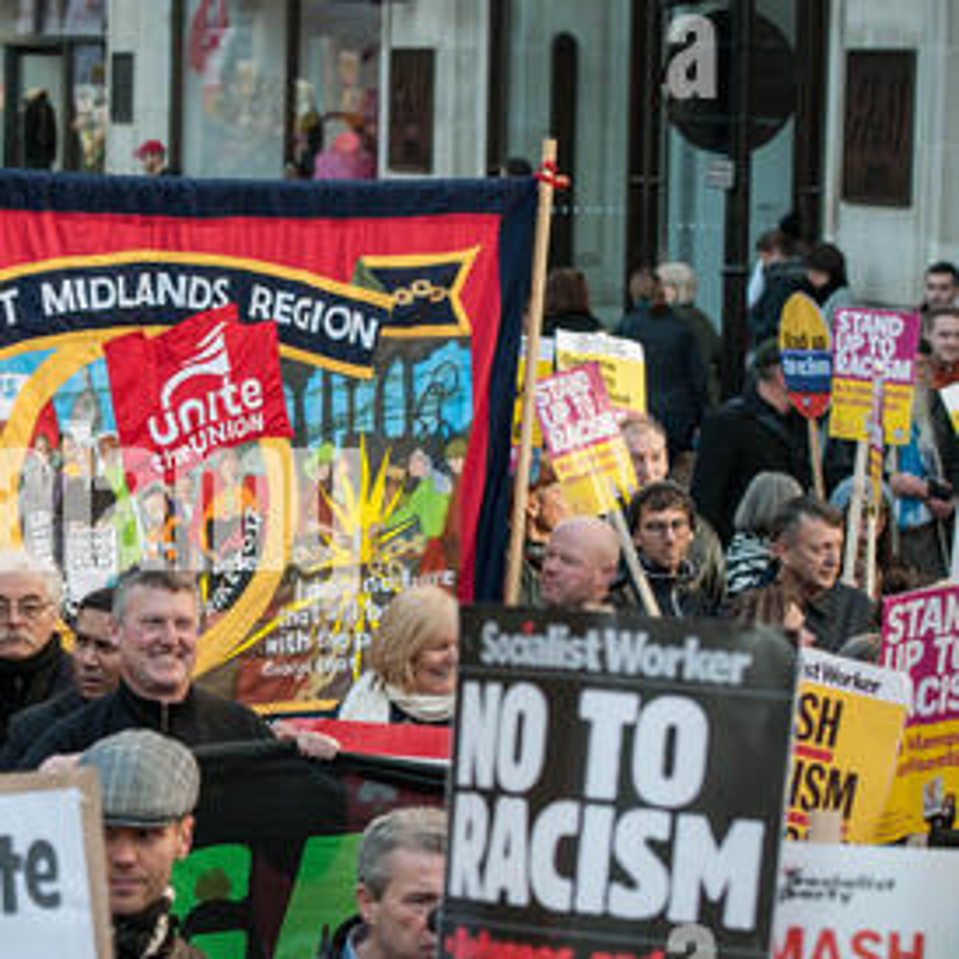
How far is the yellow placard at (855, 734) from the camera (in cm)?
637.9
